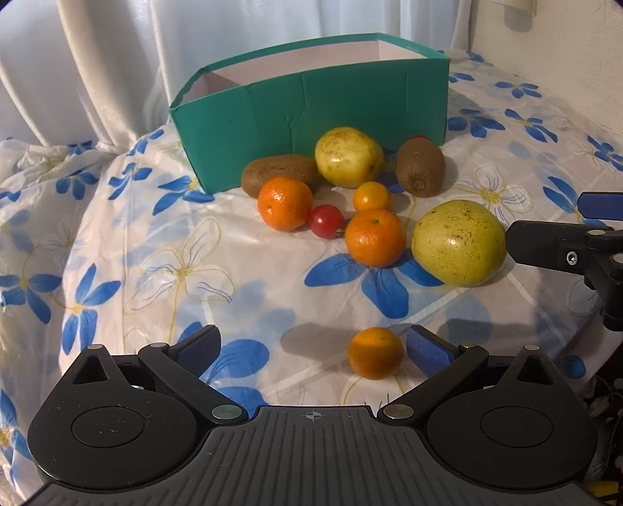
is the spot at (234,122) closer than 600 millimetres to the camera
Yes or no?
yes

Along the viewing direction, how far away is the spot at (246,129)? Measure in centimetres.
roughly 25.1 centimetres

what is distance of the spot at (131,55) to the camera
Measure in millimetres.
roughly 336 millimetres

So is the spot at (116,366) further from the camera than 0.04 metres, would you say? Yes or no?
yes

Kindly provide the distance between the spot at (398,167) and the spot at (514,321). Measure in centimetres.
roughly 16.1 centimetres

